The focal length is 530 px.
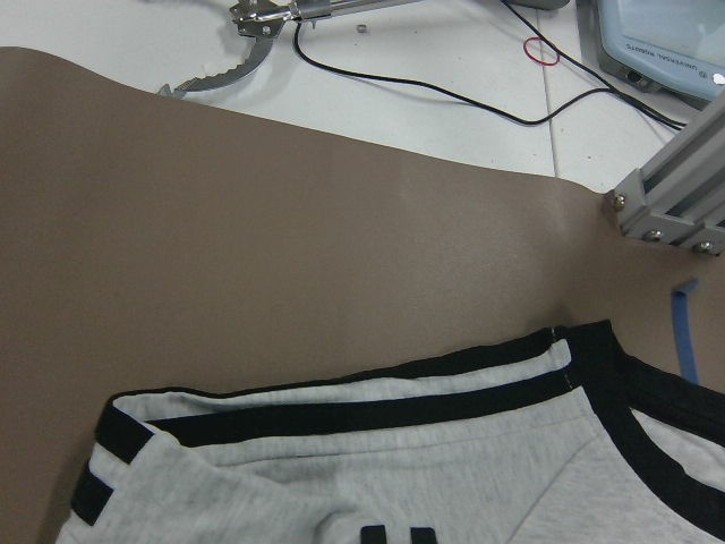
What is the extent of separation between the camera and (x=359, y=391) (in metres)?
0.22

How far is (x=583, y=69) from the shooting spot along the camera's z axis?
0.55 metres

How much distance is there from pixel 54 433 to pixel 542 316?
0.22 m

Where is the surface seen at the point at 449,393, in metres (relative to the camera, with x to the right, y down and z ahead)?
(0.038, 0.053, 0.233)

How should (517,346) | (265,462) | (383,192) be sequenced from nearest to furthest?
(265,462)
(517,346)
(383,192)

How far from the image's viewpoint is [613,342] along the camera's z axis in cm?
25.7

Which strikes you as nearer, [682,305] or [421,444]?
[421,444]

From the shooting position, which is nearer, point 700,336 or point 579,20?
point 700,336

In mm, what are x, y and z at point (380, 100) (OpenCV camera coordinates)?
(15, -155, 466)

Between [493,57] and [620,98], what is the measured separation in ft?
0.46

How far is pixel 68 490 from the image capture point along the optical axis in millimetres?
186

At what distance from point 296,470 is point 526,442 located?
10.1cm

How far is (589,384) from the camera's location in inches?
9.77

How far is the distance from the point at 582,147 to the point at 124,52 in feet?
1.35

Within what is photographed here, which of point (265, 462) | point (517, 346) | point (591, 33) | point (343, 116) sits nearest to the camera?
point (265, 462)

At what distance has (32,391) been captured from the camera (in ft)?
0.65

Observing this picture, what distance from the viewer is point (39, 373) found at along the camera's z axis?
202mm

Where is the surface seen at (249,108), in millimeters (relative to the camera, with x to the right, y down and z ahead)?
(-92, -135, 428)

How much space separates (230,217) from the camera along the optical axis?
0.830 feet

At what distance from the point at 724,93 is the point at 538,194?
0.10m

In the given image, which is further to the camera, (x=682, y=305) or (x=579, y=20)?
(x=579, y=20)

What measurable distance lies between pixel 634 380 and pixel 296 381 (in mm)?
164

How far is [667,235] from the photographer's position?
0.29m
